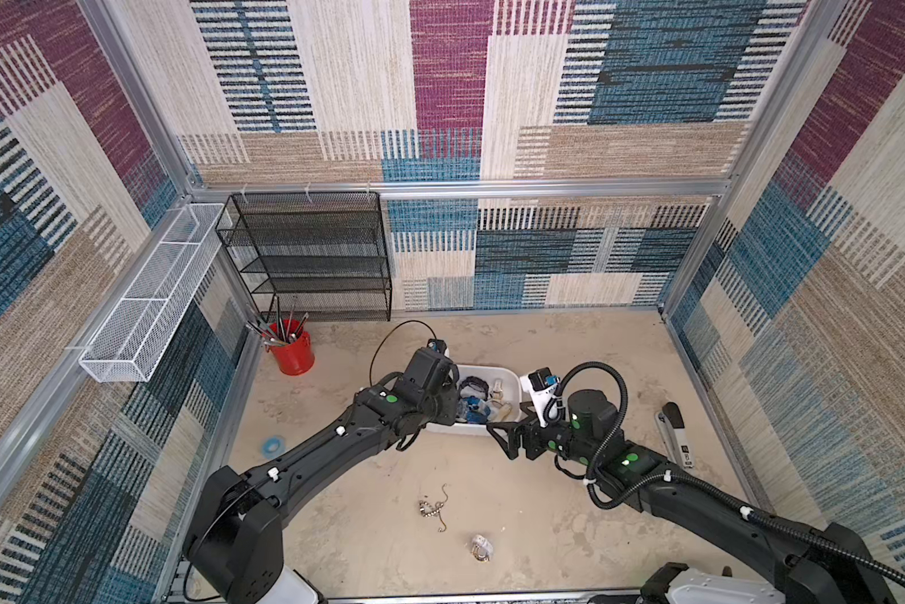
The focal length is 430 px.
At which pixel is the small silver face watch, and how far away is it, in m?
(482, 551), 0.788 m
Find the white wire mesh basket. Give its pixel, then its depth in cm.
(130, 339), 72.2 cm
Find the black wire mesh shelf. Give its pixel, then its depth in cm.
(311, 253), 110.9 cm
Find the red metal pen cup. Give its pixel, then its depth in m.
(295, 356), 1.066 m
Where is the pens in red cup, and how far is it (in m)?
(282, 336), 1.066 m
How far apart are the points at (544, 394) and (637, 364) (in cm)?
53.5
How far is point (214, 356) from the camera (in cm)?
106.8
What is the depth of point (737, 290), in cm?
97.5
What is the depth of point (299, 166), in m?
0.924
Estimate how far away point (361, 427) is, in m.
0.554
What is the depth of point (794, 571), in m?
0.423
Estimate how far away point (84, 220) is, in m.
0.685
